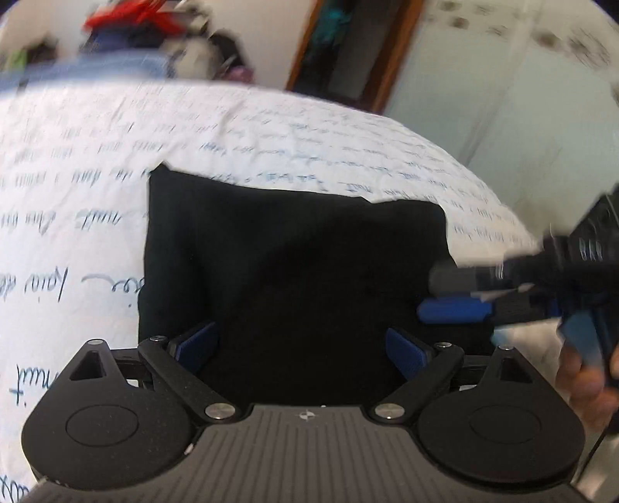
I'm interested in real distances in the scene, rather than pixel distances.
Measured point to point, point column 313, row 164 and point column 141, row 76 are 864 millimetres apart.
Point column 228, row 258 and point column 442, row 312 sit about 157 millimetres from each other.
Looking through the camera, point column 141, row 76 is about 731 millimetres away.
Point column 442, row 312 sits 195 millimetres from the camera.
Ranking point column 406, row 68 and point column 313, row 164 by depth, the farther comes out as point column 406, row 68.
